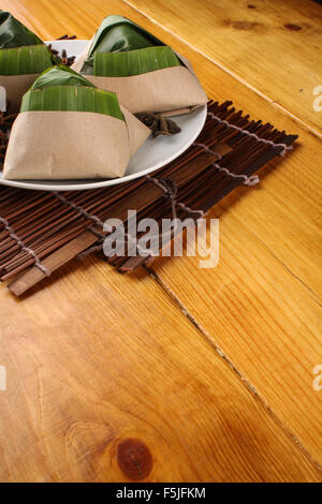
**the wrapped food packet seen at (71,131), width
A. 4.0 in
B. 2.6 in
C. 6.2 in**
A.

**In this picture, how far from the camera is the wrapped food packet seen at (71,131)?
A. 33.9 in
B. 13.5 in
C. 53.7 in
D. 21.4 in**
D.

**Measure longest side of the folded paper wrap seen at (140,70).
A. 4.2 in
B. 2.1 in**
A.

